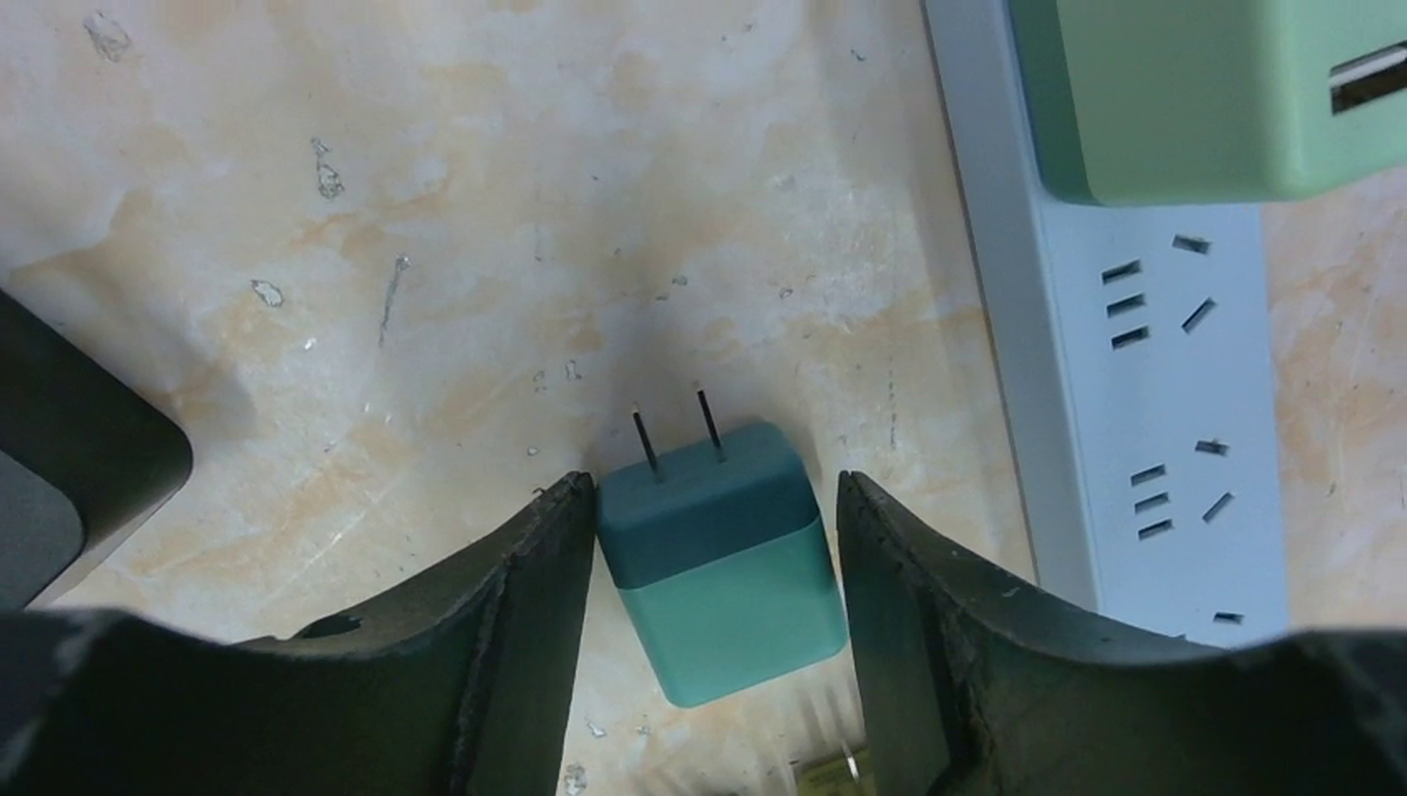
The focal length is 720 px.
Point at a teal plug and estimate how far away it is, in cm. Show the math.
Pixel: (715, 551)
Opposite edges: (681, 450), (765, 679)
Size in pixels = sqrt((765 - 681)**2 + (679 - 450)**2) = 244 px
Physical size ~ 4.9 cm
Distance from the camera = focal length * physical size / size in pixels = 720 * 4.9 / 244 = 14.5 cm
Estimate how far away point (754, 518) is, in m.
0.134
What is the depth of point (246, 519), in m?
0.144
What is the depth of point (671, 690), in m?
0.145
